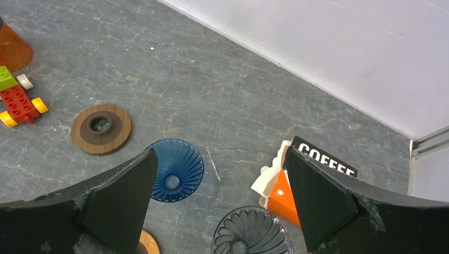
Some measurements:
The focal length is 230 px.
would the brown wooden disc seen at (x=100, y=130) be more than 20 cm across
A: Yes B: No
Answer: B
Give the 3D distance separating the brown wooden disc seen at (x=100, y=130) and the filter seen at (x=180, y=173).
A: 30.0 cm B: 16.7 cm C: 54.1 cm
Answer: B
